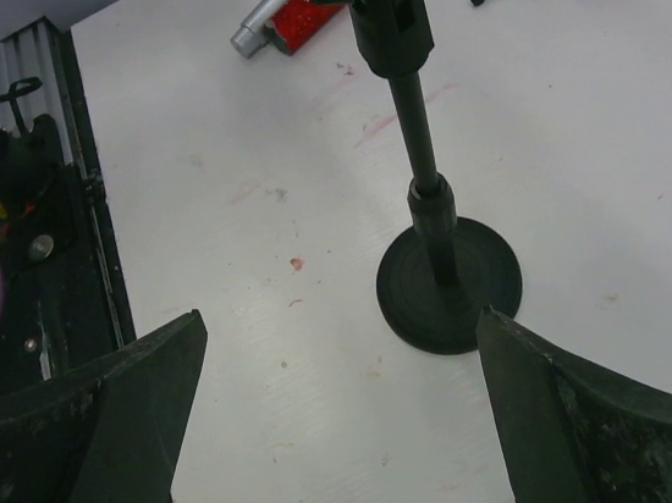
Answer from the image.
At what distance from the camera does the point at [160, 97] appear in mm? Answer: 553 mm
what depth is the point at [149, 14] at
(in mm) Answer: 623 mm
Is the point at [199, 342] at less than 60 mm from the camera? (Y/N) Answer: N
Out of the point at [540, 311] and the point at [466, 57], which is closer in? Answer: the point at [540, 311]
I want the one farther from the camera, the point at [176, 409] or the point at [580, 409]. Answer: the point at [176, 409]
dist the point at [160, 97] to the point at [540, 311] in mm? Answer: 461 mm
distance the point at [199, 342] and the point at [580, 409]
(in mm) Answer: 108 mm
